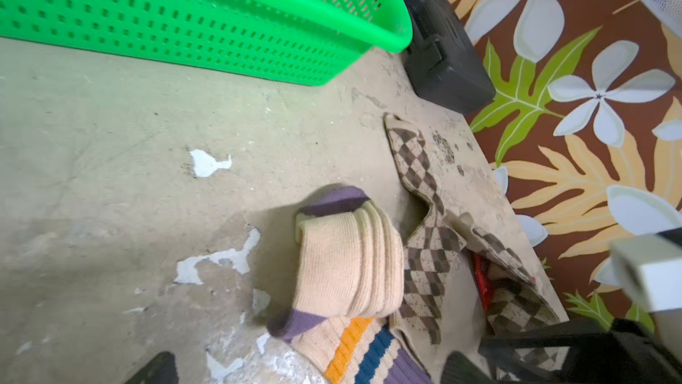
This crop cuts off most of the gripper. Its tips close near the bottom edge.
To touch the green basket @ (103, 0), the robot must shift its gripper 4 inches to the left, 4 inches up and 4 inches forward.
